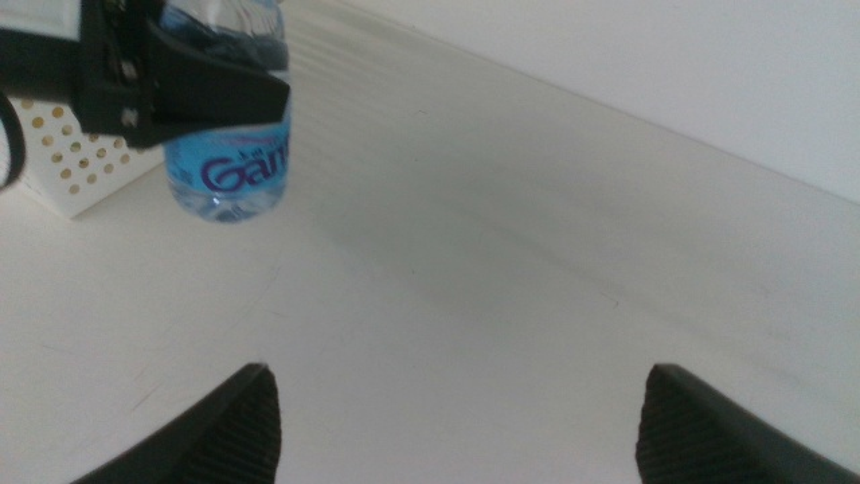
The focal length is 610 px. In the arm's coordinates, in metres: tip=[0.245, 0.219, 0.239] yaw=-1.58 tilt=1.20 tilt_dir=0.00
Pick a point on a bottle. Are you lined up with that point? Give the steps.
Bottle: pixel (225, 163)
Where the gripper would land, going straight down: below the picture
Gap right in the picture ≈ -0.106 m
Gap up in the picture ≈ 0.170 m
Picture right, in the arm's axes = (cos(yaw), sin(yaw)) = (cos(-1.58), sin(-1.58)) = (-0.009, -1.000)
Picture up, in the arm's axes = (-sin(yaw), cos(yaw)) = (1.000, -0.009)
Move = gap right × picture right + gap up × picture up = -0.106 × (-0.009, -1.000) + 0.170 × (1.000, -0.009) = (0.171, 0.104) m
Target = tip + move = (0.245, 0.219) + (0.171, 0.104) = (0.416, 0.323) m
Length of the move = √(0.171² + 0.104²) = 0.200 m
Lined up (within 0.02 m)? 0.200 ≥ 0.02, so no
